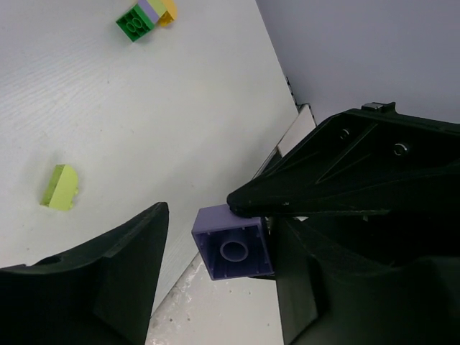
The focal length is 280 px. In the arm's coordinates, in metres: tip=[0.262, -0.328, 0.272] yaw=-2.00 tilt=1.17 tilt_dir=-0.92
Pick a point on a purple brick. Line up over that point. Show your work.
Purple brick: pixel (231, 241)
Going straight down, the gripper lands at: (216, 208)
Offset right in the image ≈ -0.013 m (measured in the arm's xy plane; from this camera angle, the point appears right of the landing spot)
Offset up in the image ≈ -0.013 m
Image right, in the arm's axes = (cos(yaw), sin(yaw)) = (cos(-2.00), sin(-2.00)) = (-0.416, -0.909)
Image up, in the arm's axes = (-sin(yaw), cos(yaw)) = (0.909, -0.416)
Move = offset right × image right + offset up × image up = -0.013 × (-0.416, -0.909) + (-0.013) × (0.909, -0.416) = (-0.006, 0.017) m
Goal = tip + move = (0.262, -0.328) + (-0.006, 0.017) = (0.256, -0.311) m
Length of the move = √((-0.006)² + 0.017²) = 0.018 m
Lined up before moving (within 0.02 m)? 0.018 < 0.02, so yes
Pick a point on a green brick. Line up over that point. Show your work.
Green brick: pixel (134, 23)
Going straight down, the gripper lands at: (216, 208)
Offset right in the image ≈ 0.063 m (measured in the arm's xy plane; from this camera angle, the point appears left of the landing spot)
Offset up in the image ≈ 0.221 m
Image right, in the arm's axes = (cos(yaw), sin(yaw)) = (cos(-2.00), sin(-2.00)) = (-0.416, -0.909)
Image up, in the arm's axes = (-sin(yaw), cos(yaw)) = (0.909, -0.416)
Move = offset right × image right + offset up × image up = 0.063 × (-0.416, -0.909) + 0.221 × (0.909, -0.416) = (0.175, -0.149) m
Goal = tip + move = (0.262, -0.328) + (0.175, -0.149) = (0.437, -0.477) m
Length of the move = √(0.175² + (-0.149)²) = 0.230 m
Lined up before moving (within 0.02 m)? 0.230 ≥ 0.02, so no
